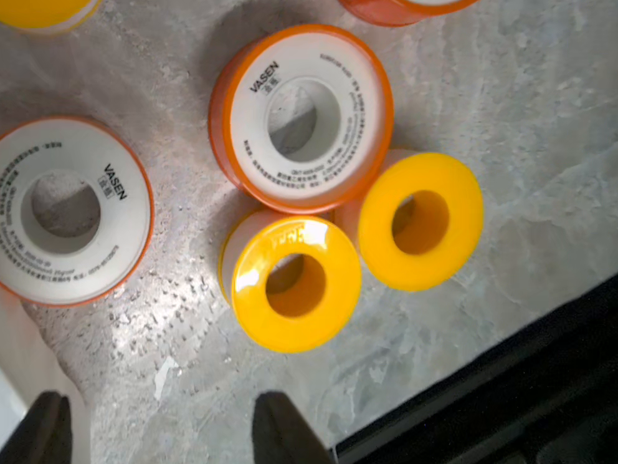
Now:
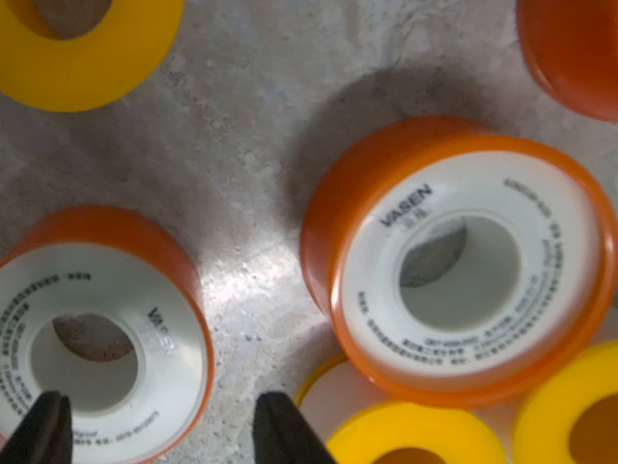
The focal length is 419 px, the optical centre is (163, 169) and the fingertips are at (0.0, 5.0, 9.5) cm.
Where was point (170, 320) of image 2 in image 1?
[120, 173]
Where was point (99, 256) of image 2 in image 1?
[68, 128]
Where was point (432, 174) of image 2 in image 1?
[275, 52]
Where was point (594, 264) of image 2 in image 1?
[382, 105]
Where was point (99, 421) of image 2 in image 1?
[75, 259]
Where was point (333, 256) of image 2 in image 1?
[224, 117]
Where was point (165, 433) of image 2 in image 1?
[125, 262]
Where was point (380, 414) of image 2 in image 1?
[271, 231]
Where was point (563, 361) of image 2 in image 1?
[376, 172]
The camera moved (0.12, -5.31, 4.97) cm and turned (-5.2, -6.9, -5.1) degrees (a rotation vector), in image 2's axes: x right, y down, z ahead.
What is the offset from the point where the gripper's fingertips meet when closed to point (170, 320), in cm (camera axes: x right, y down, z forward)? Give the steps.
Match in image 1: (120, 173)
Lens distortion: small
With the camera's turn undone = (120, 173) rotated by (5.2, 6.9, 5.1) degrees = (172, 133)
Shift in y = 133 − 320 = -187 px
Pixels from centre = 133 − 169 = -36 px
Depth = (focal length × move down − pixels from centre × move ahead) ÷ shift = (419 × (-5.31) − (-36) × 4.97) ÷ (-187) = (-2224.89 − (-178.92)) ÷ (-187) = -2045.97 ÷ (-187) = 10.9 cm
Right of the camera ≈ 0.2 cm
Down from the camera ≈ 3.7 cm
Offset = (right, down, depth) − fingertips = (0.2, 3.7, 10.9) − (0.0, 5.0, 9.5) = (0.2, -1.3, 1.4) cm
Between the fingers? no
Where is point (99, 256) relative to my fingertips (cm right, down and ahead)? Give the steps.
Match in image 1: (68, 128)
Lens distortion: small
With the camera's turn undone = (68, 128) rotated by (5.2, 6.9, 5.1) degrees = (125, 84)
Shift in y = 84 − 256 = -172 px
Pixels from centre = 84 − 169 = -85 px
Depth = (focal length × move down − pixels from centre × move ahead) ÷ shift = (419 × (-5.31) − (-85) × 4.97) ÷ (-172) = (-2224.89 − (-422.45)) ÷ (-172) = -1802.44 ÷ (-172) = 10.5 cm
Right of the camera ≈ -1.6 cm
Down from the camera ≈ 2.0 cm
Offset = (right, down, depth) − fingertips = (-1.6, 2.0, 10.5) − (0.0, 5.0, 9.5) = (-1.6, -3.0, 1.0) cm
Between the fingers? no
